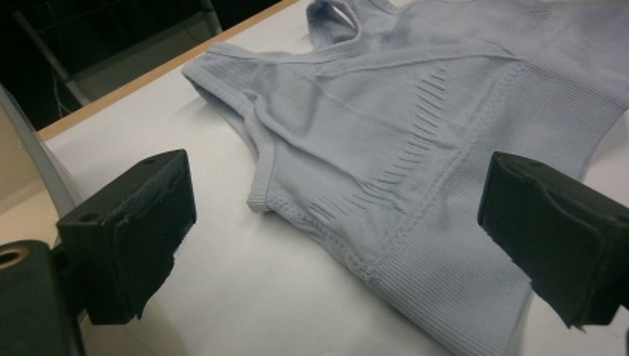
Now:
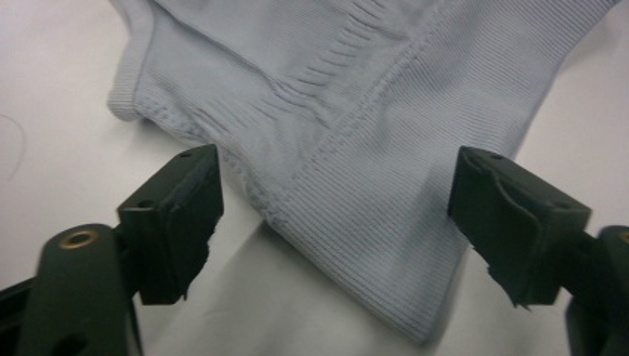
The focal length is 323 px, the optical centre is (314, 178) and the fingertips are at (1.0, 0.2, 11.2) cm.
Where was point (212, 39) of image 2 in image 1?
[316, 155]
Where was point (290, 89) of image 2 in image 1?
[373, 187]
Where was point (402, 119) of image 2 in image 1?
[460, 205]
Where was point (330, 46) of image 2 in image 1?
[399, 156]
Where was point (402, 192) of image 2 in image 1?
[465, 258]
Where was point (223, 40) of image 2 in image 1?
[323, 156]
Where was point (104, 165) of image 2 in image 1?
[239, 244]
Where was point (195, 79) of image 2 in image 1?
[306, 183]
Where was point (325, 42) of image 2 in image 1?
[395, 153]
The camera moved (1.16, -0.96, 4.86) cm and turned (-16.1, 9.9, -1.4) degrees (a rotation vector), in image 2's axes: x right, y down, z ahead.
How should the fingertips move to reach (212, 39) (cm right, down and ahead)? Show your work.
In image 1: (316, 155)
Lens distortion: small
Without the rotation = (316, 155) rotated by (16.1, -9.9, 1.4) degrees = (259, 57)
Disparity in x = 259 - 212 = 47 px
Pixels from centre = 259 - 314 = -55 px
Depth = (focal length * move right - pixels from centre * move ahead) / disparity = (323 * 1.16 - (-55) * 4.86) / 47 = (374.68 - (-267.3)) / 47 = 641.98 / 47 = 13.7 cm
Right of the camera = (x - centre x) * depth / focal length = (212 - 314) * 13.7 / 323 = -4.3 cm
Down from the camera = (y - centre y) * depth / focal length = (39 - 178) * 13.7 / 323 = -5.9 cm
Offset = (right, down, depth) - fingertips = (-4.3, -5.9, 13.7) - (1.0, 0.2, 11.2) = (-5.3, -6.1, 2.5) cm
Between the fingers? no
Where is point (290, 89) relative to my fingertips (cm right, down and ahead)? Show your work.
In image 1: (373, 187)
Lens distortion: small
Without the rotation = (373, 187) rotated by (16.1, -9.9, 1.4) degrees = (318, 96)
Disparity in x = 318 - 290 = 28 px
Pixels from centre = 318 - 314 = 4 px
Depth = (focal length * move right - pixels from centre * move ahead) / disparity = (323 * 1.16 - 4 * 4.86) / 28 = (374.68 - 19.44) / 28 = 355.24 / 28 = 12.7 cm
Right of the camera = (x - centre x) * depth / focal length = (290 - 314) * 12.7 / 323 = -0.9 cm
Down from the camera = (y - centre y) * depth / focal length = (89 - 178) * 12.7 / 323 = -3.5 cm
Offset = (right, down, depth) - fingertips = (-0.9, -3.5, 12.7) - (1.0, 0.2, 11.2) = (-1.9, -3.7, 1.5) cm
Between the fingers? no
